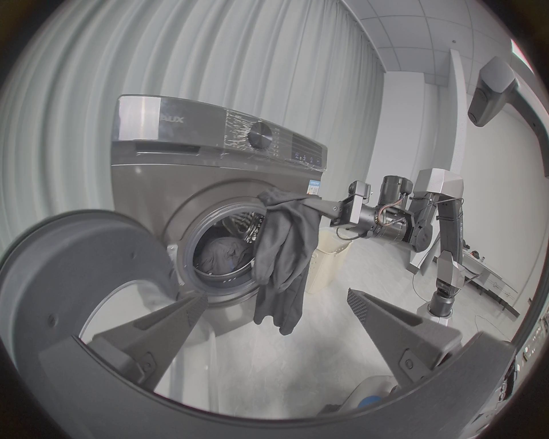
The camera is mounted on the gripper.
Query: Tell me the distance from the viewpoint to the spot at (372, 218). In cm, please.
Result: 22.9 centimeters.
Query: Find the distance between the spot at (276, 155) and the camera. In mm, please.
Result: Approximately 357 millimeters.
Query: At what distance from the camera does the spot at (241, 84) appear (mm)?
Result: That's 667 millimeters.
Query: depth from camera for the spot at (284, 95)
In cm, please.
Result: The depth is 81.1 centimeters.
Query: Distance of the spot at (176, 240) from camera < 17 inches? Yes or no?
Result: Yes.
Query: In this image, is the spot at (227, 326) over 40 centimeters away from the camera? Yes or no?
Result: Yes.
